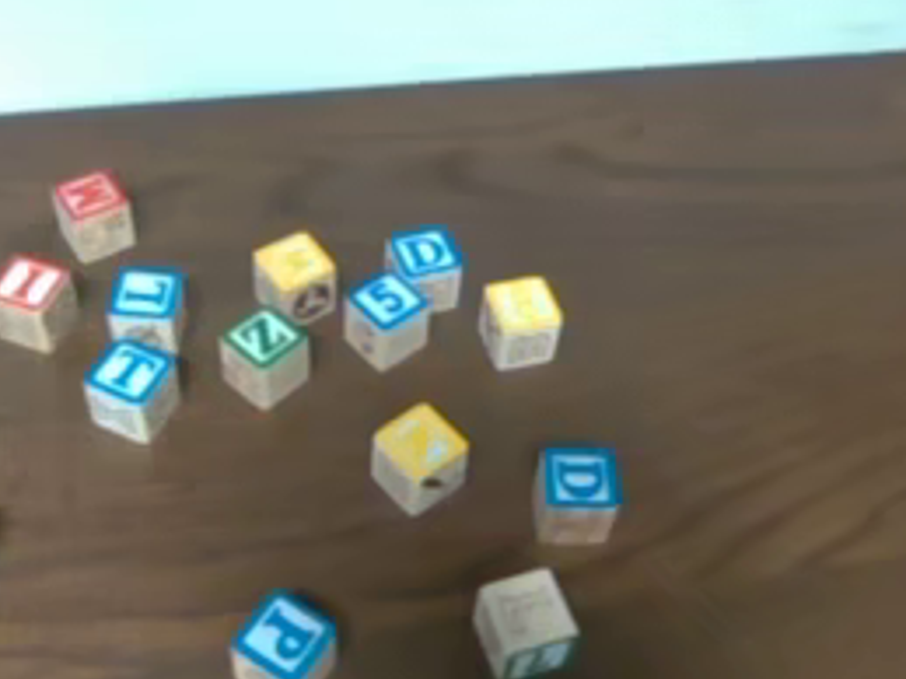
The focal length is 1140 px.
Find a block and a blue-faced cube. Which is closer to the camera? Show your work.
Block: pixel (285, 645), depth: about 42.4 cm
Blue-faced cube: pixel (134, 372), depth: about 49.8 cm
Compare the depths: 42.4 < 49.8
Answer: block
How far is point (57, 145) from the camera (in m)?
0.633
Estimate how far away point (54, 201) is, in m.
0.605
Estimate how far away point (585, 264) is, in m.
0.600
